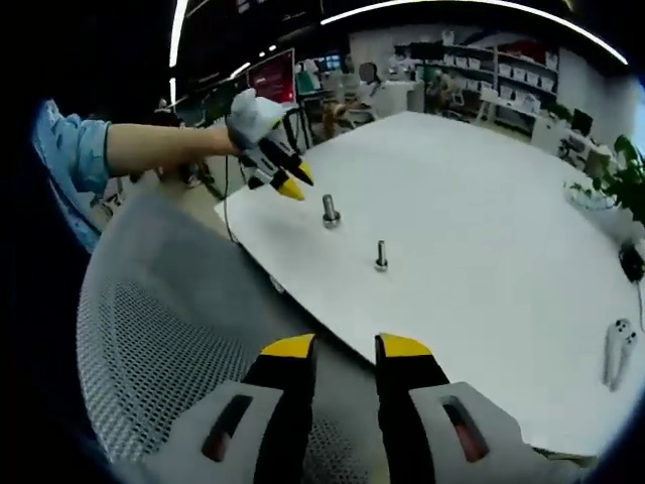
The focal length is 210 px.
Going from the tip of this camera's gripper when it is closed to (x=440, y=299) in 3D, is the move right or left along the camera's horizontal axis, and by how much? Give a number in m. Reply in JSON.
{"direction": "right", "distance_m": 0.141}

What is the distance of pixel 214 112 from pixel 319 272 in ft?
14.965

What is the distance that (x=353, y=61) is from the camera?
327.5 cm

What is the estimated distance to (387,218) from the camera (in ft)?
1.380

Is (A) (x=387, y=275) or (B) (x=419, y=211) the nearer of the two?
(A) (x=387, y=275)

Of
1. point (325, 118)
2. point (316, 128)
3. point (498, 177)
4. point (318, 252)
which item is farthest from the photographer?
point (316, 128)

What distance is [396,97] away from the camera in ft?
8.309

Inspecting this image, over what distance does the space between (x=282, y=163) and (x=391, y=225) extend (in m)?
0.233

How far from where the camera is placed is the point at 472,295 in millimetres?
267

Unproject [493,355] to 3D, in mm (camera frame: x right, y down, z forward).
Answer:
(209, 150, 196)

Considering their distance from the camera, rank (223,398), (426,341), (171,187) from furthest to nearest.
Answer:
(171,187)
(426,341)
(223,398)

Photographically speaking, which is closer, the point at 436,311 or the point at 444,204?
the point at 436,311

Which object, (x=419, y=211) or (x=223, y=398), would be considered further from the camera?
(x=419, y=211)

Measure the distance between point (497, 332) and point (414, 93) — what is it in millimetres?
4234

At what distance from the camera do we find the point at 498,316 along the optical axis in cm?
23.2

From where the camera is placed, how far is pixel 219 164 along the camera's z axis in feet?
6.446

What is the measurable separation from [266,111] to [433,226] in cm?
35.2

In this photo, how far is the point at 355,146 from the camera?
73.1 cm

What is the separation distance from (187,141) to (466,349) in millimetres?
518

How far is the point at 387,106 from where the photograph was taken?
7.913 feet

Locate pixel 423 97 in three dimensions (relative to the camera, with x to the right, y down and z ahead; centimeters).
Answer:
(170.8, -282.3, 319.6)

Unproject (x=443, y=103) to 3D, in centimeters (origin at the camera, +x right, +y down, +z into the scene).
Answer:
(217.5, -280.2, 322.6)

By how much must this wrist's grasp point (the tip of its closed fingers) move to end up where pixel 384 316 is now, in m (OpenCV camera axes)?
(0.056, 0.047, 0.151)

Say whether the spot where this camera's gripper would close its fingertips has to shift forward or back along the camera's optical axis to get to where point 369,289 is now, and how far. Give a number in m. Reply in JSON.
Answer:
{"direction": "forward", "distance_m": 0.186}

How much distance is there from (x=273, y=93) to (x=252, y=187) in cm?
44.7

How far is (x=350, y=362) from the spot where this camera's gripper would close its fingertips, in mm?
150

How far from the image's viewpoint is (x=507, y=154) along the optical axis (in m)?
0.577
